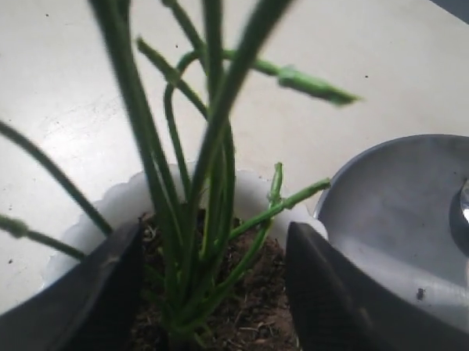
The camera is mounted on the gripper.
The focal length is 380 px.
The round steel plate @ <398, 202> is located 21.0 centimetres from the end effector's fingertips.
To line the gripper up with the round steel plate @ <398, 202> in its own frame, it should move 13.4 centimetres right and 6.5 centimetres down.
